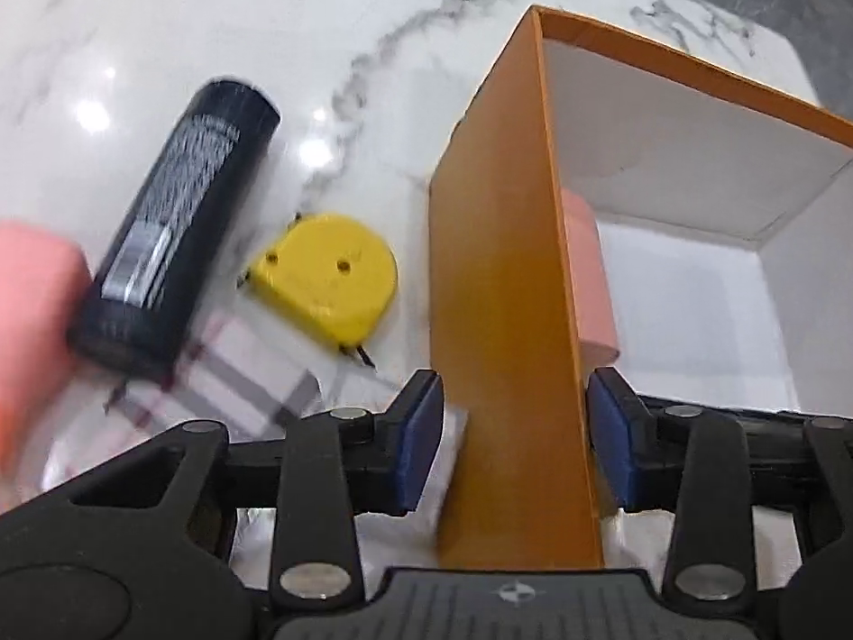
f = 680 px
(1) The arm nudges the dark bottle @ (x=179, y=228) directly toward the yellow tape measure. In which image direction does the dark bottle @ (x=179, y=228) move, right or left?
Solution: right
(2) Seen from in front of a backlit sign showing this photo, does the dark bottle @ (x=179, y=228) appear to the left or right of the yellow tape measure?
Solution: left
